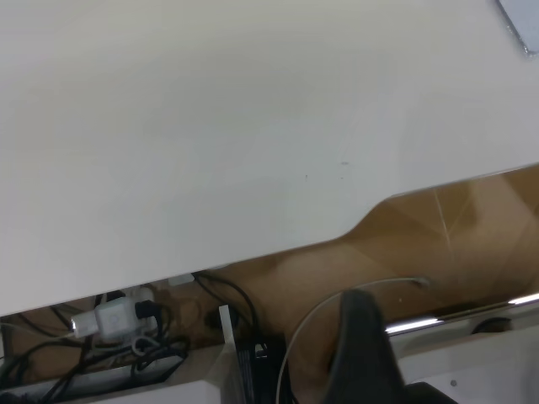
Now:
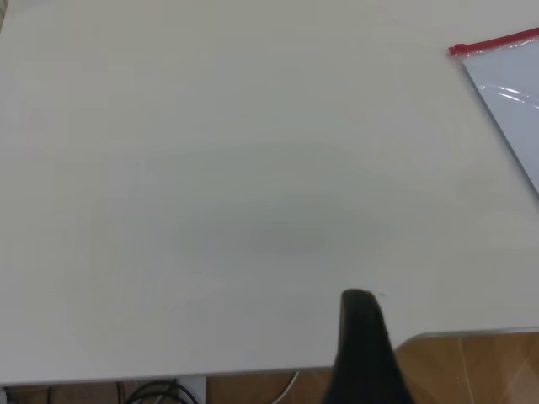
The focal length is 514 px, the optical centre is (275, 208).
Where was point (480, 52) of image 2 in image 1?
out of view
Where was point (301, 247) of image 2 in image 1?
[250, 125]
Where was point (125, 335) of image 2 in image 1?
[77, 253]
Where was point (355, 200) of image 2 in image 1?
[304, 58]
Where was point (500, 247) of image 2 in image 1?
[467, 87]
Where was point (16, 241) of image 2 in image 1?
out of view
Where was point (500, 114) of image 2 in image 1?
out of view
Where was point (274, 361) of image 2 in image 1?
[241, 252]
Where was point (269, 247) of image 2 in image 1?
[215, 130]
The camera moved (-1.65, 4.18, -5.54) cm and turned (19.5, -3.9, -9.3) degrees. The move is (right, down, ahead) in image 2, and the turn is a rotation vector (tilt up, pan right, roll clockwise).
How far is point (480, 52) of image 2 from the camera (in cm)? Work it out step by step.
Match in image 1: out of view, so can't triangulate
Depth by eye ≈ 59.3 cm
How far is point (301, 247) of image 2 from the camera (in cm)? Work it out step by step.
Match in image 1: (250, 125)
Lens distortion: small
Without the rotation = (250, 125) rotated by (-19.5, 3.9, 9.3) degrees = (285, 301)
Parallax in y = 301 − 247 = 54 px
Pixels from centre = 301 − 208 = 93 px
Depth = (focal length × move down − pixels from centre × move ahead) / parallax = (514 × 4.18 − 93 × (-5.54)) / 54 = (2148.52 − (-515.22)) / 54 = 2663.74 / 54 = 49.3 cm
